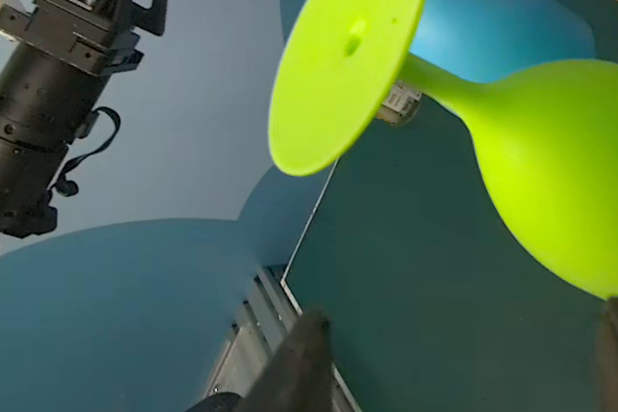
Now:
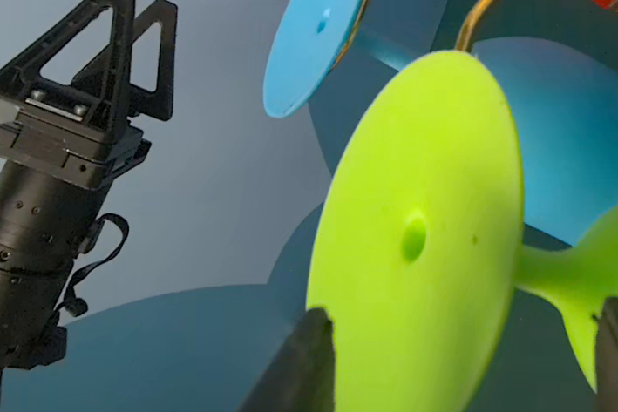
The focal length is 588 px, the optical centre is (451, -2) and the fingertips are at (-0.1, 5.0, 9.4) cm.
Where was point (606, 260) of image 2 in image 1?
[511, 92]
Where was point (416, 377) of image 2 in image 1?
[342, 118]
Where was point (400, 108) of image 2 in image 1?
out of view
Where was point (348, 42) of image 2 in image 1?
out of view
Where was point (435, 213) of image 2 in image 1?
[370, 17]
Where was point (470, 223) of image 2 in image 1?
[391, 9]
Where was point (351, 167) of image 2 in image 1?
[312, 5]
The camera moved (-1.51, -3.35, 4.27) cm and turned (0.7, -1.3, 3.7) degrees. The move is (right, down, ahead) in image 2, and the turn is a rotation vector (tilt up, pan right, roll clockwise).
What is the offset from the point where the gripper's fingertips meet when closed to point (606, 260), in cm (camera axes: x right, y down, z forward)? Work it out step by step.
Match in image 1: (511, 92)
Lens distortion: small
Without the rotation = (511, 92) rotated by (-0.7, 1.3, -3.7) degrees = (531, 95)
Disparity in y = 95 − 260 = -165 px
Pixels from centre = 95 − (-2) = 97 px
Depth = (focal length × move down − pixels from centre × move ahead) ÷ disparity = (588 × (-3.35) − 97 × 4.27) ÷ (-165) = (-1969.8 − 414.19) ÷ (-165) = -2383.99 ÷ (-165) = 14.4 cm
Right of the camera ≈ 3.8 cm
Down from the camera ≈ 6.0 cm
Offset = (right, down, depth) − fingertips = (3.8, 6.0, 14.4) − (-0.1, 5.0, 9.4) = (3.9, 1.0, 5.0) cm
Would the fingertips close on that exact spot? no
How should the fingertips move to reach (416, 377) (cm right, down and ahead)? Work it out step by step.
Match in image 1: (342, 118)
Lens distortion: small
Without the rotation = (342, 118) rotated by (-0.7, 1.3, -3.7) degrees = (364, 131)
Disparity in y = 131 − 377 = -246 px
Pixels from centre = 131 − (-2) = 133 px
Depth = (focal length × move down − pixels from centre × move ahead) ÷ disparity = (588 × (-3.35) − 133 × 4.27) ÷ (-246) = (-1969.8 − 567.91) ÷ (-246) = -2537.71 ÷ (-246) = 10.3 cm
Right of the camera ≈ -0.6 cm
Down from the camera ≈ 6.2 cm
Offset = (right, down, depth) − fingertips = (-0.6, 6.2, 10.3) − (-0.1, 5.0, 9.4) = (-0.5, 1.2, 0.9) cm
Would the fingertips close on that exact spot? maybe
